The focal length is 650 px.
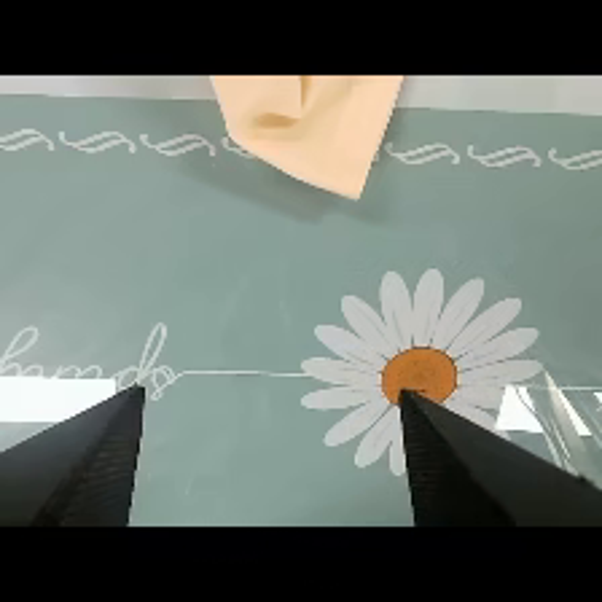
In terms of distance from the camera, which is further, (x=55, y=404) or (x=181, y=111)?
(x=55, y=404)

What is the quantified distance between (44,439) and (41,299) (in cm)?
24.1

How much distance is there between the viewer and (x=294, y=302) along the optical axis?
1.023 feet

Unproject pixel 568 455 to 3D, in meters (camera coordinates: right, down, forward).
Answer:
(0.154, 0.077, 0.346)

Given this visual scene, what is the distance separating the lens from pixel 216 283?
30.9 centimetres

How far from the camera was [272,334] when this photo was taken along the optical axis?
320mm

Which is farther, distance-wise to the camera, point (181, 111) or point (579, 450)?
point (579, 450)

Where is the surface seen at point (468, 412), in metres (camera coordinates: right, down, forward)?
(0.098, 0.053, 0.336)

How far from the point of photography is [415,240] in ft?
0.972

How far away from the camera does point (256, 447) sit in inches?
13.77

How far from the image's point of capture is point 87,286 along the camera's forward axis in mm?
312

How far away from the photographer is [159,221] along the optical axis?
0.973 feet

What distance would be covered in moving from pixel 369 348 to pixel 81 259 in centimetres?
14.6

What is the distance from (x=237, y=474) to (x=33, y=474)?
11.28 inches

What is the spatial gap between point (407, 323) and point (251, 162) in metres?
0.108

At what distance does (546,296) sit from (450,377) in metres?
0.061

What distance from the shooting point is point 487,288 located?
30.5cm

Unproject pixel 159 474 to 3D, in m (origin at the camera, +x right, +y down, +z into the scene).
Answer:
(-0.067, 0.091, 0.360)

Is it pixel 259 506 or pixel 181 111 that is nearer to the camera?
pixel 181 111

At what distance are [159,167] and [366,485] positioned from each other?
203 mm

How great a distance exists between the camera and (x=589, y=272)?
30.0 cm
